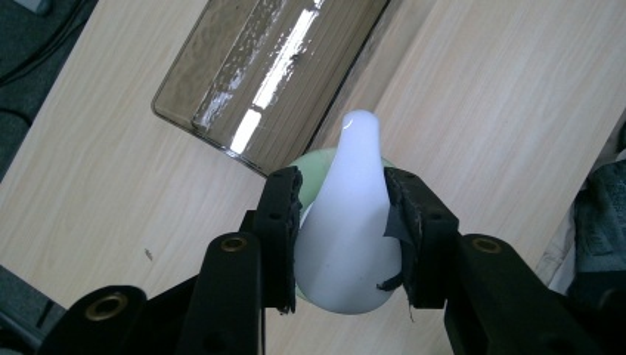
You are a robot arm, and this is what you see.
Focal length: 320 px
Prompt: Camera distance of point (492, 55)?
(A) 204mm (B) 349mm
Response: (B)

Prompt: What's the length of the vector from point (470, 83) to the tray at (273, 70)?
(A) 221mm (B) 107mm
Response: (A)

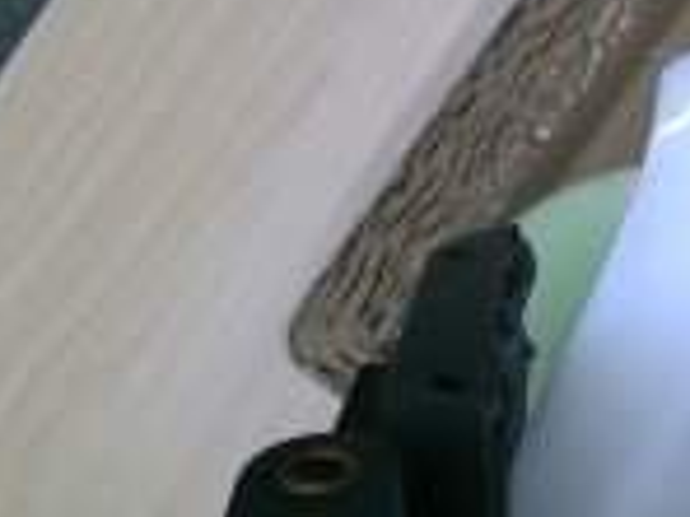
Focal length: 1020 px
Prompt: Camera distance of point (123, 183)?
(A) 831mm (B) 431mm
Response: (B)

Prompt: What's the length of the vector from point (76, 146) to point (375, 72)?
(A) 127mm (B) 43mm (C) 74mm
Response: (A)

